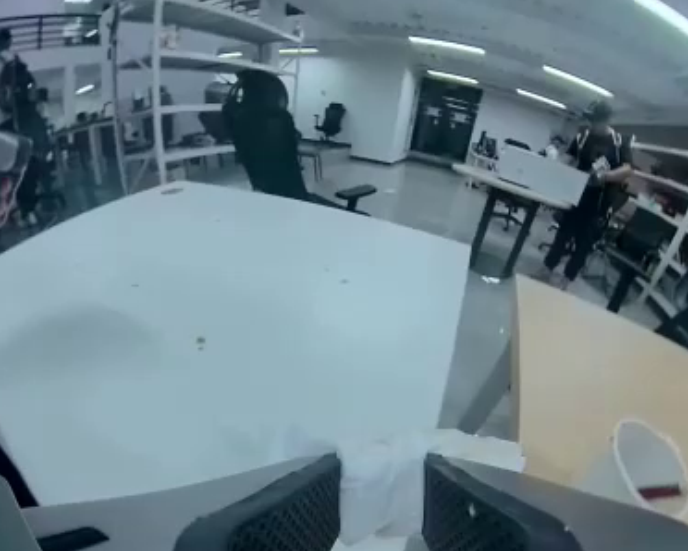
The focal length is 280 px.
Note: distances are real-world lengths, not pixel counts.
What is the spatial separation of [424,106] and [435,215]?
14.371 ft

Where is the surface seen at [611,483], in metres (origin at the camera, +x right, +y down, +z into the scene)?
(0.155, 0.116, 0.090)

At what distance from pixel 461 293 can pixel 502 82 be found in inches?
278.32

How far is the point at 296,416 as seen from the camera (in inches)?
7.16

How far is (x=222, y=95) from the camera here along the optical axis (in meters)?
2.61

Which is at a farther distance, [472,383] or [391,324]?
[472,383]

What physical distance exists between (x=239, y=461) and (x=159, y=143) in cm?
247.0

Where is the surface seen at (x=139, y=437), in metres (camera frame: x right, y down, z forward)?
(-0.145, 0.104, 0.153)

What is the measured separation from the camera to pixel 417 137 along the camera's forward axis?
6.62 m

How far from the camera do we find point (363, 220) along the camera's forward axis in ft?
1.80

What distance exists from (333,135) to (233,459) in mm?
7417

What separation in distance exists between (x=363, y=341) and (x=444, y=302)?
132 millimetres

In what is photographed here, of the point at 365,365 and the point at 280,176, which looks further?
the point at 280,176

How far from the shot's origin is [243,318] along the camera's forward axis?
27.1cm

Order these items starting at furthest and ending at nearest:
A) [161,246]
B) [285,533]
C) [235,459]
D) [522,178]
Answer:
1. [522,178]
2. [161,246]
3. [235,459]
4. [285,533]

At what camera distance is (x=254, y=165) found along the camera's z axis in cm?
121.2

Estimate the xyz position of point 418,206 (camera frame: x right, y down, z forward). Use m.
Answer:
(1.015, -0.980, 3.792)

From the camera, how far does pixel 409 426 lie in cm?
17.9

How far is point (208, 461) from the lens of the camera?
0.15m

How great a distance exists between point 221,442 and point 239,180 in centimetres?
359.3

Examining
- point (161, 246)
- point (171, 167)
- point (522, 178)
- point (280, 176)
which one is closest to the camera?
point (161, 246)

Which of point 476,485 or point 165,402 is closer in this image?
point 476,485

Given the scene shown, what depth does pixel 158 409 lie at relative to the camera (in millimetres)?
174
